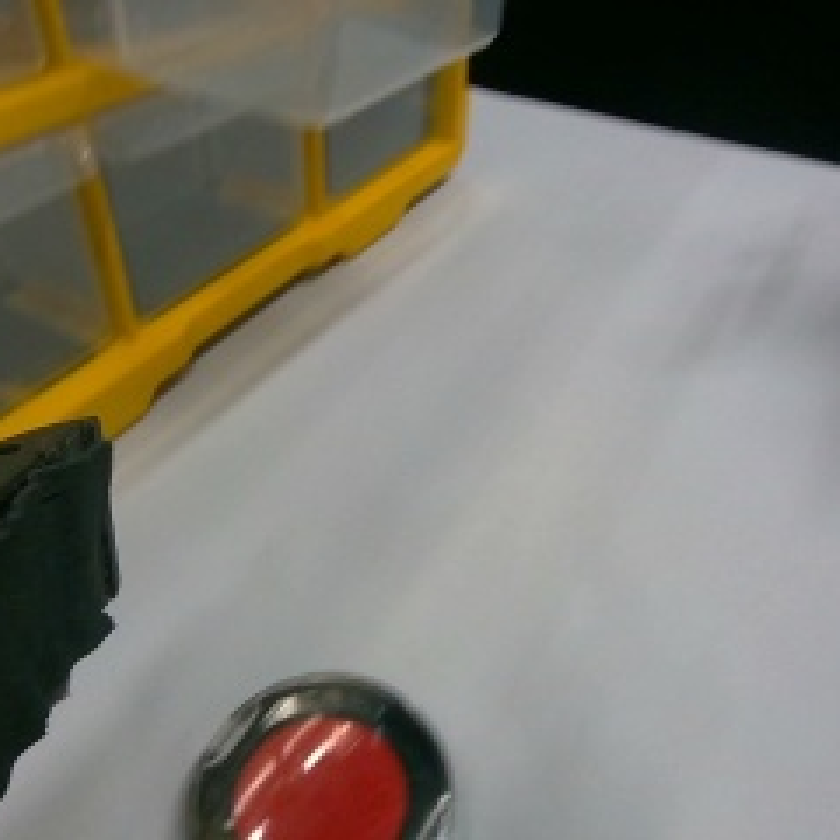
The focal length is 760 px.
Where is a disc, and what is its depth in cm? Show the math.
Position in the image: (316, 775)
Edges: (201, 757), (442, 757)
Size in pixels = 442 - 201 = 241 px
True size ≈ 5.9 cm
Distance from the camera = focal length · true size / size in pixels = 760 · 5.9 / 241 = 18.6 cm
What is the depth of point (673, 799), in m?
0.190
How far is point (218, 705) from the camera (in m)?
0.203
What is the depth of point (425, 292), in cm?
36.6
